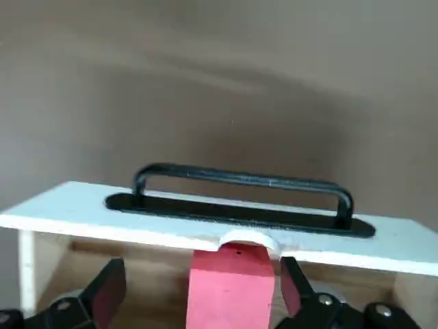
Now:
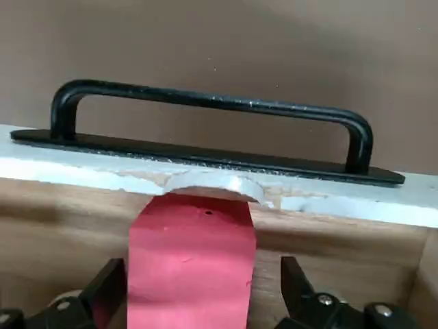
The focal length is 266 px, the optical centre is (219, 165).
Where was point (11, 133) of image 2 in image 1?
[105, 199]
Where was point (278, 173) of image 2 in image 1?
[288, 230]
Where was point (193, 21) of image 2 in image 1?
[214, 84]
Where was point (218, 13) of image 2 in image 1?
[235, 78]
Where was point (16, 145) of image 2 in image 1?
[112, 212]
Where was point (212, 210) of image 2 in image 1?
[241, 251]
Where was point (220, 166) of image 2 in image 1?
[249, 225]
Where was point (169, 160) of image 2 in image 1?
[215, 221]
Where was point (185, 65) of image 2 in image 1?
[207, 119]
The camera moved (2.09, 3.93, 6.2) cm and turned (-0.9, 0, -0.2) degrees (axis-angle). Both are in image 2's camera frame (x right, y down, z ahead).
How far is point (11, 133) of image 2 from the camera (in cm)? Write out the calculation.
Match in image 1: (105, 199)
Lens distortion: small
Corrected for the turn = (105, 199) rotated by (0.9, 0, 0.2) degrees = (105, 194)
Disparity in x = 105 - 11 = 94 px
Pixels from centre = 105 - 219 = -114 px
Depth = (focal length * move right - pixels from centre * move ahead) / disparity = (266 * 2.09 - (-114) * 6.2) / 94 = (555.94 - (-706.8)) / 94 = 1262.74 / 94 = 13.4 cm
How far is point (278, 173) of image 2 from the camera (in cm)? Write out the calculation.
Match in image 1: (288, 230)
Lens distortion: small
Corrected for the turn = (288, 230) rotated by (0.9, 0, 0.2) degrees = (288, 226)
Disparity in y = 226 - 173 = 53 px
Pixels from centre = 226 - 165 = 61 px
Depth = (focal length * move down - pixels from centre * move ahead) / disparity = (266 * 3.93 - 61 * 6.2) / 53 = (1045.38 - 378.2) / 53 = 667.18 / 53 = 12.6 cm
